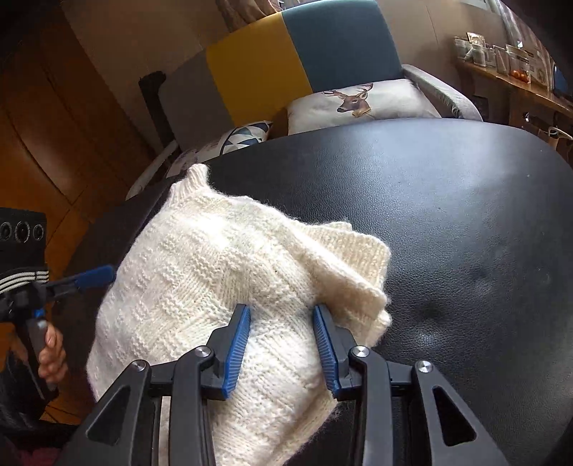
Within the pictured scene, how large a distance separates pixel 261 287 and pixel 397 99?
69.9cm

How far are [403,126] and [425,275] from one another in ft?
0.88

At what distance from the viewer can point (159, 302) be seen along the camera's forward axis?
139mm

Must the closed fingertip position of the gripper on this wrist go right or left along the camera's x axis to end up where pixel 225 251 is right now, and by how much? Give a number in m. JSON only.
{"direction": "left", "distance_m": 0.040}

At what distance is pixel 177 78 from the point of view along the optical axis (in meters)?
0.74

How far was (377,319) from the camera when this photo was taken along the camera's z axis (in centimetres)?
11.1

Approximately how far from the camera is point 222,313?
0.413 feet

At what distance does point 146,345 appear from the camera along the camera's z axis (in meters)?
0.12

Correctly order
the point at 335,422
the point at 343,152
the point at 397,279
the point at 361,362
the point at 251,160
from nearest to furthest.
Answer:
the point at 361,362 < the point at 335,422 < the point at 397,279 < the point at 343,152 < the point at 251,160

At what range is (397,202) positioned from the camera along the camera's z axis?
202 mm

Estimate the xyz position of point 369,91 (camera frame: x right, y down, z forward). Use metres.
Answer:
(0.280, -0.507, 0.531)

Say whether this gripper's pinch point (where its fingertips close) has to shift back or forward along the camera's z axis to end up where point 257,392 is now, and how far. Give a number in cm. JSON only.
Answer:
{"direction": "back", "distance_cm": 3.9}

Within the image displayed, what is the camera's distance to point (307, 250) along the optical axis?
5.21 inches

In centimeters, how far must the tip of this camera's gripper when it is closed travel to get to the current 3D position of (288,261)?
2.9

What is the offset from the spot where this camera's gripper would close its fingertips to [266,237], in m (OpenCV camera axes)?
(-0.011, -0.045, 0.019)

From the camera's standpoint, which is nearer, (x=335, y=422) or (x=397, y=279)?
(x=335, y=422)

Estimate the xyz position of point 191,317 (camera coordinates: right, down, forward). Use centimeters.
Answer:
(-5.7, 4.3, 12.7)

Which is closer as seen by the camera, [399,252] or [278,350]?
[278,350]

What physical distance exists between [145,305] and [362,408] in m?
0.16

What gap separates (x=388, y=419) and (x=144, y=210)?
1.974ft

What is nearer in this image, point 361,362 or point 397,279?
point 361,362

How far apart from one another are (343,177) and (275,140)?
8.12 inches

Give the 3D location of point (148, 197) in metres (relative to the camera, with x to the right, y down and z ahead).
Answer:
(-0.378, -0.147, 0.529)

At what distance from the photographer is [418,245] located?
0.17 metres

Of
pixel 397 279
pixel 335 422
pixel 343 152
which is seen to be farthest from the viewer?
pixel 343 152

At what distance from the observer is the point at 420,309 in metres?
0.14

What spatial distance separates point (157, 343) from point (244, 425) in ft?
0.25
